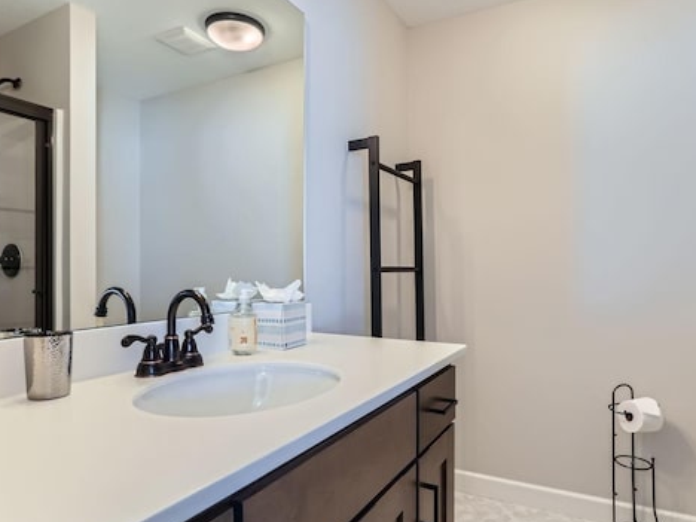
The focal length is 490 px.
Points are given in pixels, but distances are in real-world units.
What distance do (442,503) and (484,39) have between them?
1.98 meters

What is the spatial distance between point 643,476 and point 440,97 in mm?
1875

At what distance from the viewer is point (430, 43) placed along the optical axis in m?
2.39

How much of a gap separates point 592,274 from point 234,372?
1.56 meters

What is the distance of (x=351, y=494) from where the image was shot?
0.80 meters

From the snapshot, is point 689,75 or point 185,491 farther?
point 689,75

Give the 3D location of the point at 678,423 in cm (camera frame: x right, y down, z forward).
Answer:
(130, 64, 184)

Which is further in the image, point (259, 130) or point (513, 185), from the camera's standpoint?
point (513, 185)

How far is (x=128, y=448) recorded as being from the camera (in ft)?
2.02

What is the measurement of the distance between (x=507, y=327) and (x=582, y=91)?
3.50 feet

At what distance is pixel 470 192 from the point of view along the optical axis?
7.41ft

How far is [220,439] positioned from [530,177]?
187 cm

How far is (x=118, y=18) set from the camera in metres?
1.11

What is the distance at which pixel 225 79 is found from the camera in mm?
1380

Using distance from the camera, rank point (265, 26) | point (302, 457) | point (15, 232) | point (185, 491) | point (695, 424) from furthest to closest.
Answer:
1. point (695, 424)
2. point (265, 26)
3. point (15, 232)
4. point (302, 457)
5. point (185, 491)

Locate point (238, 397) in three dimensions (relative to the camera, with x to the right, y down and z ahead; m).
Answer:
(-0.25, 0.31, 1.11)

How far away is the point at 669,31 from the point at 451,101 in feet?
2.98

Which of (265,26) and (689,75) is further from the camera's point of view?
(689,75)

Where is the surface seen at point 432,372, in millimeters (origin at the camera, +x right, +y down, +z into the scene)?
(203, 268, 1155)

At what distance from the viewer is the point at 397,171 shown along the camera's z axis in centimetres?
213

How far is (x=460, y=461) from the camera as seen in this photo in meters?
2.29

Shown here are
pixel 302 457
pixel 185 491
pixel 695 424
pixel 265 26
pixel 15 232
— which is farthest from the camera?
pixel 695 424

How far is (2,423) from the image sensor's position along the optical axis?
725mm
